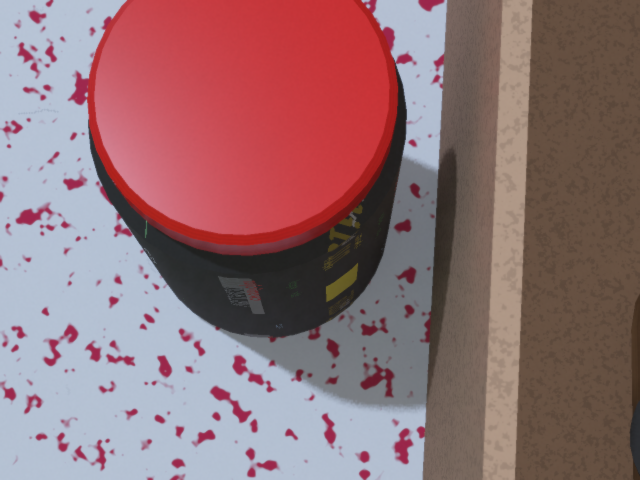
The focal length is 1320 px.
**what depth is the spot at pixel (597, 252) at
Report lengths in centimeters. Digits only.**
42.0

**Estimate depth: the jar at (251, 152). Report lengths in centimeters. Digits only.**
29.3

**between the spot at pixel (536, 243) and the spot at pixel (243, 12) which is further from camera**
spot at pixel (536, 243)

